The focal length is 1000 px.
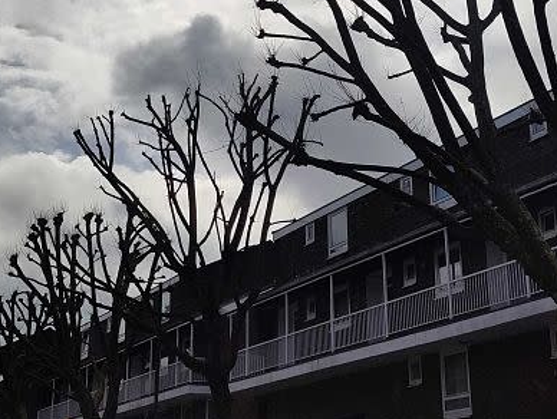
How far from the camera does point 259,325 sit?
115 feet

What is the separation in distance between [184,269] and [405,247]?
6.02 metres

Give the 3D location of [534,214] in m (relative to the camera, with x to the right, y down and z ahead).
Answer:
(5.80, 0.11, 22.42)

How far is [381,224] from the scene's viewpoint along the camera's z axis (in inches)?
1156

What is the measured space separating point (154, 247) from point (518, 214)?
596 inches

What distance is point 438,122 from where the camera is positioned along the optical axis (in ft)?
40.7

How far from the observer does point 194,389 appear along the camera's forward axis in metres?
34.6

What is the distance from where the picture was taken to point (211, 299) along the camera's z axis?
2352cm

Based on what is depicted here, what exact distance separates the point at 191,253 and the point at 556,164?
8.70 metres

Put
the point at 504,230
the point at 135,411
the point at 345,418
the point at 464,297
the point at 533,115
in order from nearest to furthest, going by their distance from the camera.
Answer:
the point at 504,230, the point at 533,115, the point at 464,297, the point at 345,418, the point at 135,411

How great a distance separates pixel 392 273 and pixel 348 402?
12.2 feet

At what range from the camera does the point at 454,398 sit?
23398 millimetres

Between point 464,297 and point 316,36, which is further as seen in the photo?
point 464,297

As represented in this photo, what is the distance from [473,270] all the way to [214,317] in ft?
20.6

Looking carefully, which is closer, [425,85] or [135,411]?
[425,85]

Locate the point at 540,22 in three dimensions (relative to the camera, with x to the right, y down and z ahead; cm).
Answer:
(312, -223, 1169)

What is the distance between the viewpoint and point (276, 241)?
36.4 meters

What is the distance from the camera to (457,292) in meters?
23.0

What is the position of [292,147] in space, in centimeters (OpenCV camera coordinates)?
(17, -79, 1265)

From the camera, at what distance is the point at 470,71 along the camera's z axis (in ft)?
42.0

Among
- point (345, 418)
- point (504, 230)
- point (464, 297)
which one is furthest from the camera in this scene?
point (345, 418)

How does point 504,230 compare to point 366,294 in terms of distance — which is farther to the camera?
point 366,294

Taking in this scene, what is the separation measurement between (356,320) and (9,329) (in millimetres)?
16304
